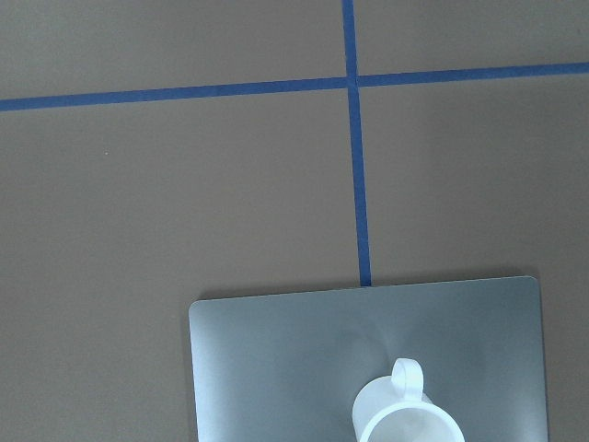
<question>In the actual world, pixel [31, 122] is how far from the cup at [405, 419]? No need to be exact.</question>
<answer>411 millimetres.</answer>
<question>How far back from the lens is pixel [51, 345]? No need to be exact.</question>
<answer>383 millimetres.</answer>
<question>What's the distance from my viewpoint to the cup at [405, 419]? No need to be exact.</question>
<answer>350 millimetres.</answer>
<question>distance pixel [479, 215] and pixel [101, 263]
No need to be exact.</question>
<answer>340 millimetres.</answer>
